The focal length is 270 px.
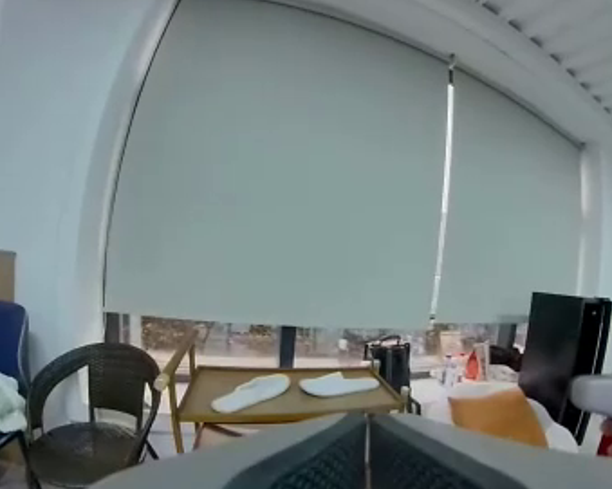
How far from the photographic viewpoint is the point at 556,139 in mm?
1884

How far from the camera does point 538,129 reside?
1.824m

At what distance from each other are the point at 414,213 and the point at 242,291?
1.019m

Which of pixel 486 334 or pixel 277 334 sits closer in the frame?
pixel 277 334

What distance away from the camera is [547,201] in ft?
5.858

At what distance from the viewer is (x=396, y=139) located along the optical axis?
1.492m

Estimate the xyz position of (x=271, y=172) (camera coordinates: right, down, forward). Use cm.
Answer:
(-17.1, -35.2, 134.8)

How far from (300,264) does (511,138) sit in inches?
75.60

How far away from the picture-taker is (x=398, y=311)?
1.426m

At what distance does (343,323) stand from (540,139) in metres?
2.358

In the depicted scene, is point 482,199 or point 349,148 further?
point 482,199

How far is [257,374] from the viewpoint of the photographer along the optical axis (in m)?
0.905

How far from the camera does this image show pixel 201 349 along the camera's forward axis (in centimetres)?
147.0

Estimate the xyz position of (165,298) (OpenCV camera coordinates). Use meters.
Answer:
(-0.660, 0.236, 1.228)

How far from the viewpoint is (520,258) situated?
5.486 ft

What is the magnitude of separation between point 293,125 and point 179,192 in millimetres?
640
